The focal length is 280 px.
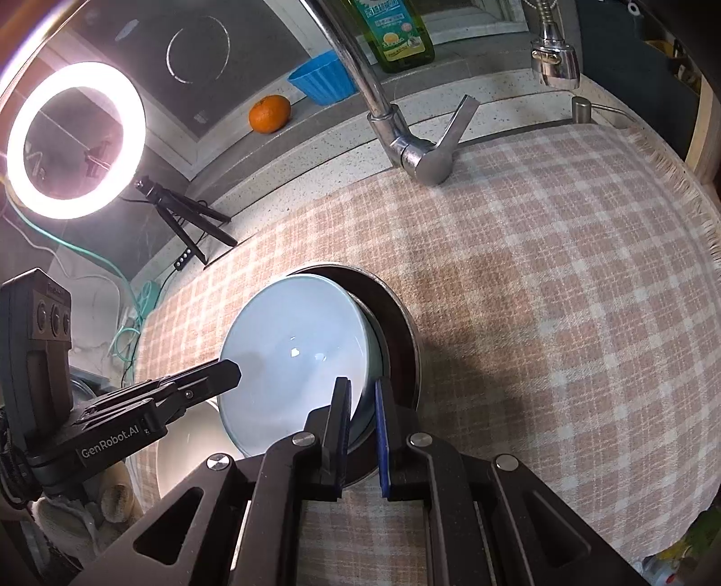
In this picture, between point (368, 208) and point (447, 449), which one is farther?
point (368, 208)

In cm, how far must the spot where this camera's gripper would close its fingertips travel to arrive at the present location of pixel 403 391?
2.2

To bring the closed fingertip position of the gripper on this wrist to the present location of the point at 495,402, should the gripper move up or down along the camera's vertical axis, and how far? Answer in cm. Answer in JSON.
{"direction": "down", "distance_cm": 2.6}

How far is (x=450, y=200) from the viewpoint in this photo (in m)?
0.241

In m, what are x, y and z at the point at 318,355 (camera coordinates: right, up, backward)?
(-0.026, -0.026, -0.166)

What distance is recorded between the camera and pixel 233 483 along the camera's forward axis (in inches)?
2.41

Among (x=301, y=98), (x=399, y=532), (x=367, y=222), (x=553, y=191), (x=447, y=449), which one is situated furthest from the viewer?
(x=301, y=98)

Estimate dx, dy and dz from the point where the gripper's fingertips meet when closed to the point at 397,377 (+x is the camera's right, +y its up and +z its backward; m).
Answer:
(0.017, 0.004, -0.008)

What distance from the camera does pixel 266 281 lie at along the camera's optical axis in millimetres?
310

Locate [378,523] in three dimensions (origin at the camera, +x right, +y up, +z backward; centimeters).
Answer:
(1.3, -16.3, -17.0)

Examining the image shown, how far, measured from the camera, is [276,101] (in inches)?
12.90

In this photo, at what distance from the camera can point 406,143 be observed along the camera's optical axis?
0.783 ft

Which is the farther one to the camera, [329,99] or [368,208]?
[329,99]

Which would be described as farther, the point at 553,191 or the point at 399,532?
the point at 553,191

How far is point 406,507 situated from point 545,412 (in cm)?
12.1

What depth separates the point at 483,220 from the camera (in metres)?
0.221

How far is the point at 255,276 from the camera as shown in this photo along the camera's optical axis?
326 mm

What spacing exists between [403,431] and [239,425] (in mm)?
118

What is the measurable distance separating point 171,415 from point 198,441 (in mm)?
178

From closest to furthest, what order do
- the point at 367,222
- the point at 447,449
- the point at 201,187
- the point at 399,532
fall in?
the point at 447,449, the point at 399,532, the point at 367,222, the point at 201,187

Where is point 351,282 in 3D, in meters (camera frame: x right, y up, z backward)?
(-0.006, 0.018, -0.166)

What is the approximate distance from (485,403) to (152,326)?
57.8 centimetres

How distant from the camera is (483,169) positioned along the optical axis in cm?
24.0

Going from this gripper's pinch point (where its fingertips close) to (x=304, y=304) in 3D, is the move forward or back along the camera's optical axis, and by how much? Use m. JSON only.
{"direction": "forward", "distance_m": 0.033}

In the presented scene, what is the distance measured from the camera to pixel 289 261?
1.007 feet

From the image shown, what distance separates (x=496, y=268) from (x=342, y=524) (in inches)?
9.59

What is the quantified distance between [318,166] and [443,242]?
0.994 feet
